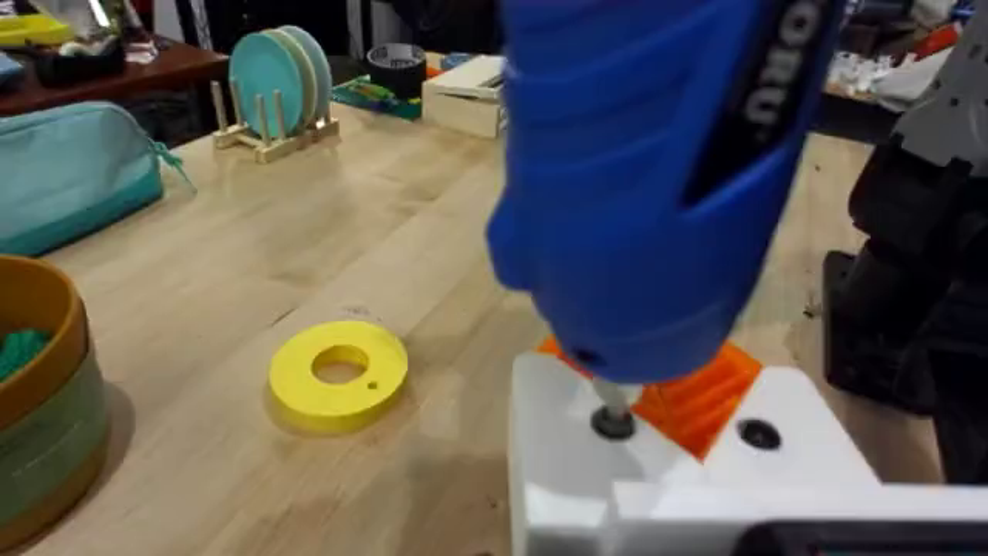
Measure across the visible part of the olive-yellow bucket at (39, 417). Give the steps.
Actual span ≈ 13.0 cm
Edges: (55, 269), (55, 524)
Span in pixels = 524 - 269 = 255 px
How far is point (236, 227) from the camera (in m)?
0.531
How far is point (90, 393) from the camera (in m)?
0.284
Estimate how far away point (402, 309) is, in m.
0.445
